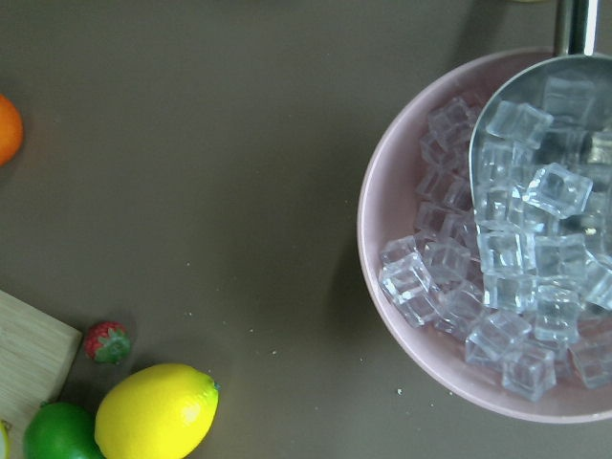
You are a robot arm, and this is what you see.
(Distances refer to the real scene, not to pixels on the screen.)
**Can you estimate how far the point at x=553, y=60 is from the point at x=203, y=90?**
25.7 cm

**In terms of depth, which comes first from the camera: the point at x=127, y=277 or the point at x=553, y=60?**
the point at x=553, y=60

**Could you estimate how far the point at x=379, y=127 is from the camera?**
34.6 cm

**The point at x=472, y=39 is how far from the point at x=127, y=277?**
33.4 cm

**Compare the depth of the point at x=472, y=39 and the point at x=537, y=377; which is closer to the camera?**
the point at x=537, y=377

**Is the point at x=203, y=90 nearer to the point the photo was taken from than the point at x=559, y=234? Write 1 for yes and 0 for no.**
0

